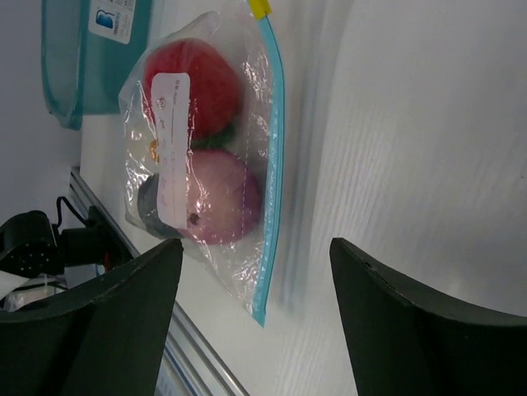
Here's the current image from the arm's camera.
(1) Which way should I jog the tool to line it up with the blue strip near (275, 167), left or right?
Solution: right
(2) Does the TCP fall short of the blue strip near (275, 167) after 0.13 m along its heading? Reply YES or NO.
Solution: NO
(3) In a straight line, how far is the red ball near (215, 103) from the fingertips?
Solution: 0.122 m
